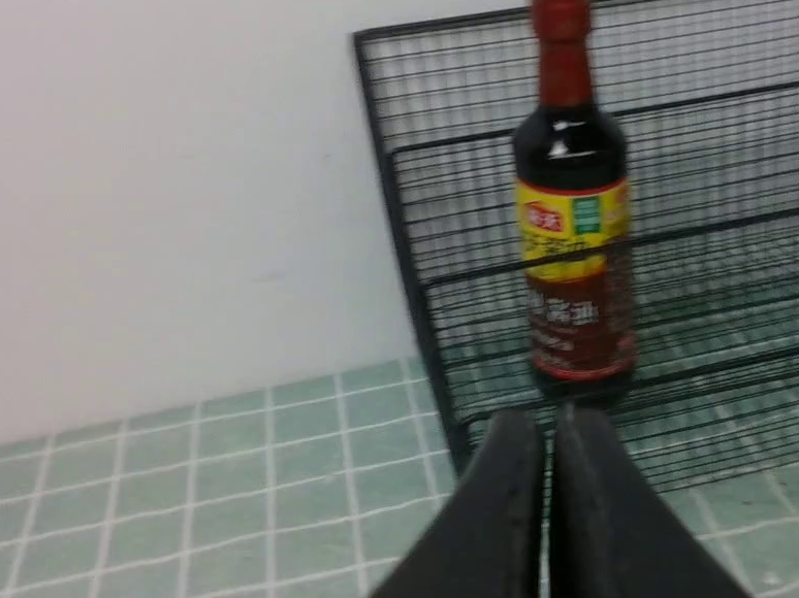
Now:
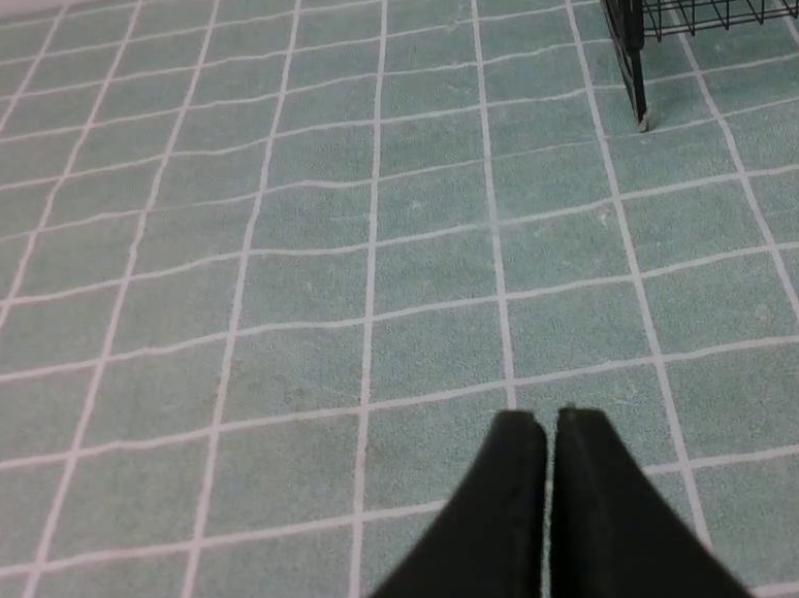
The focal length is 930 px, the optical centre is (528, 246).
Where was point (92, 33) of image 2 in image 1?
[0, 486]
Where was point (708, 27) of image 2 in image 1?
hidden
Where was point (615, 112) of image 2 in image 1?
hidden
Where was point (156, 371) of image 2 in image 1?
out of view
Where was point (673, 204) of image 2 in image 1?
out of view
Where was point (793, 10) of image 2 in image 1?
hidden
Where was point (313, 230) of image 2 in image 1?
out of view
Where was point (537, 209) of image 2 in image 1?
out of view
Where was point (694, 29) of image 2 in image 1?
hidden
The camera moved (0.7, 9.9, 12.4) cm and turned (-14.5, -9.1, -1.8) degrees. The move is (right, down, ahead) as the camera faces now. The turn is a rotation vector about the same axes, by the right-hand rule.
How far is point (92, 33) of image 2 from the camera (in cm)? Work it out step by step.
Same point in image 1: (0, 486)
Lens distortion: small
Corrected for the turn = (0, 486) rotated by (14.5, 9.1, 1.8) degrees = (190, 224)
Parallax in y = 224 - 33 = 191 px
Pixels from centre = 224 - 246 = -22 px
Depth = (focal length × move down - pixels from centre × move ahead) / parallax = (930 × 9.9 - (-22) × 12.4) / 191 = (9207 - (-272.8)) / 191 = 9479.8 / 191 = 49.6 cm
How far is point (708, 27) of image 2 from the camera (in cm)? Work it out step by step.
Same point in image 1: hidden, so can't triangulate
Estimated depth ≈ 42.4 cm
